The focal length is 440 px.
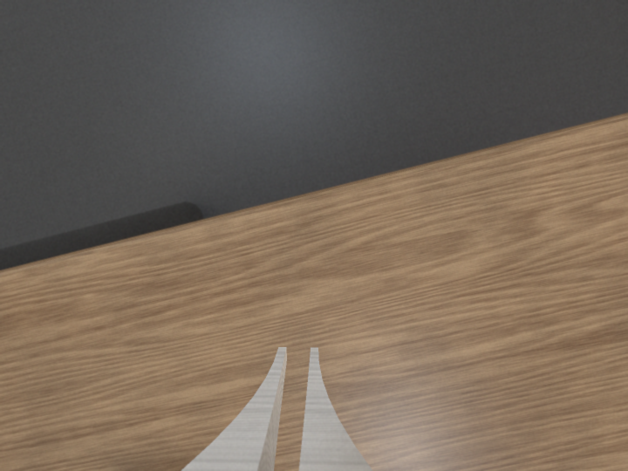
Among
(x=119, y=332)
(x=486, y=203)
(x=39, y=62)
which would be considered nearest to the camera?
(x=486, y=203)

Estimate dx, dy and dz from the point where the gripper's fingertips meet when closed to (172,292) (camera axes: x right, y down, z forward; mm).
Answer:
(-78, -9, 100)

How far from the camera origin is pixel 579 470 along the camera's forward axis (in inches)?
10.38

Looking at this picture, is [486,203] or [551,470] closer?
[486,203]

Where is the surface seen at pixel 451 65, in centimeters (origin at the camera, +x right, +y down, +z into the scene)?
(32.8, -40.5, 105.0)

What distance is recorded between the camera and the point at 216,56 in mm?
1072

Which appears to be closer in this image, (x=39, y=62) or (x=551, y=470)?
(x=551, y=470)

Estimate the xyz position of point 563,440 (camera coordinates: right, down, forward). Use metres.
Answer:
(0.148, 0.121, 0.261)

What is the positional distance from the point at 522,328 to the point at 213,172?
969mm

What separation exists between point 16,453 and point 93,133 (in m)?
1.00

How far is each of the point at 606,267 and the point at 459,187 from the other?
0.09 metres

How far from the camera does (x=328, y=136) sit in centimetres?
109.0

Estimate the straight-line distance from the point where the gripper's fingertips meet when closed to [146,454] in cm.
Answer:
18.2

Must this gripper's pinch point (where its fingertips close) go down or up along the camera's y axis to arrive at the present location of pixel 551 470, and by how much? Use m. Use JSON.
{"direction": "down", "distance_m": 0.099}

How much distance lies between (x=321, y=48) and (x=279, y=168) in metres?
0.30

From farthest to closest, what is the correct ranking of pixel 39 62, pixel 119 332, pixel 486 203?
pixel 39 62 → pixel 119 332 → pixel 486 203

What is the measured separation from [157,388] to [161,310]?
0.05 m

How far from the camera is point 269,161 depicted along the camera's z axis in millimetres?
1107

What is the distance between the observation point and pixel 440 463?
267 mm

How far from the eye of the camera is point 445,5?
102.9 centimetres

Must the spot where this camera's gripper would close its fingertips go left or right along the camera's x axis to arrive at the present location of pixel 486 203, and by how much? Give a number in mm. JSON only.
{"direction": "right", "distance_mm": 100}

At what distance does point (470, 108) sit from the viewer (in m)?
1.06

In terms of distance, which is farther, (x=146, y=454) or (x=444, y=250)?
(x=146, y=454)

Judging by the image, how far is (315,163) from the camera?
1.10 m

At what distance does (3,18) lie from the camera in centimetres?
108.2

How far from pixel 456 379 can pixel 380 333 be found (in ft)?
0.17

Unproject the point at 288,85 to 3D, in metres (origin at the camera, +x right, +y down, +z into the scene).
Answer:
(-0.063, -0.366, 1.075)
